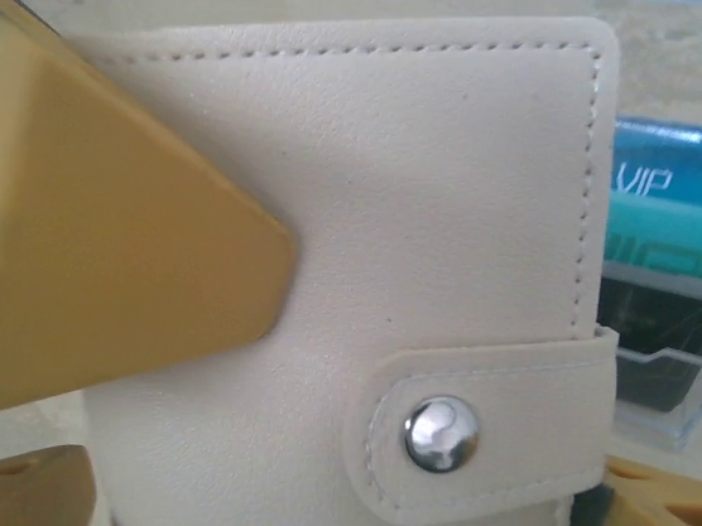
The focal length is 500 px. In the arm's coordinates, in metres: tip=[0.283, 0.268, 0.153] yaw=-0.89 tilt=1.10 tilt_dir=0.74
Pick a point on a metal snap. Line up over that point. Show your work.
Metal snap: at (441, 434)
Going straight down, the gripper lands at: (316, 470)
Error right in the image ~ 0.020 m
Error up in the image ~ -0.006 m, after correcting for the viewing angle (in raw pixels, the point is above the landing spot)
Image right, in the arm's axes = (cos(yaw), sin(yaw)) = (cos(-0.89), sin(-0.89)) = (0.629, -0.777)
Image up, in the arm's axes = (-sin(yaw), cos(yaw)) = (0.777, 0.629)
Move = error right * image right + error up * image up = 0.020 * (0.629, -0.777) + (-0.006) * (0.777, 0.629) = (0.008, -0.019) m
New position = tip + move = (0.283, 0.268) + (0.008, -0.019) = (0.291, 0.249) m
Length of the move = sqrt(0.008**2 + (-0.019)**2) = 0.021 m
Lined up to begin with (within 0.02 m)? 0.021 >= 0.02, so no
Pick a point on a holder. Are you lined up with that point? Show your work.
Holder: at (341, 244)
Going straight down, the gripper lands at: (316, 470)
Error right in the image ~ 0.010 m
Error up in the image ~ 0.015 m
Image right, in the arm's axes = (cos(yaw), sin(yaw)) = (cos(-0.89), sin(-0.89)) = (0.629, -0.777)
Image up, in the arm's axes = (-sin(yaw), cos(yaw)) = (0.777, 0.629)
Move = error right * image right + error up * image up = 0.010 * (0.629, -0.777) + 0.015 * (0.777, 0.629) = (0.018, 0.002) m
New position = tip + move = (0.283, 0.268) + (0.018, 0.002) = (0.301, 0.270) m
Length of the move = sqrt(0.018**2 + 0.002**2) = 0.018 m
Lined up (within 0.02 m)? 0.018 < 0.02, so yes
